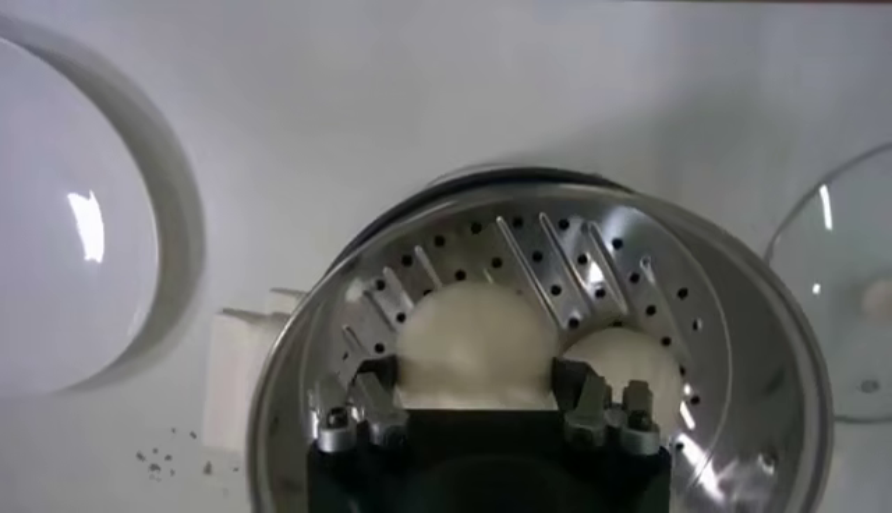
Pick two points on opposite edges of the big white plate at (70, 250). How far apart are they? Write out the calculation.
Actual span ~ 26.7 cm
Edge pixels: (79, 92), (79, 381)
Apparent span = 381 - 92 = 289 px
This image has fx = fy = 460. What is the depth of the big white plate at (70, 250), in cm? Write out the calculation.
Distance from the camera = focal length * actual span / apparent span = 460 * 26.7 / 289 = 42.5 cm
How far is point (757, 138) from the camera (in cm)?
40.6
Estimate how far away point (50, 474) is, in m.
0.478
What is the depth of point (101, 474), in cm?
47.9
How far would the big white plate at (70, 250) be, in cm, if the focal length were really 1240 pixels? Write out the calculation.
Distance from the camera = focal length * actual span / apparent span = 1240 * 26.7 / 289 = 114.6 cm
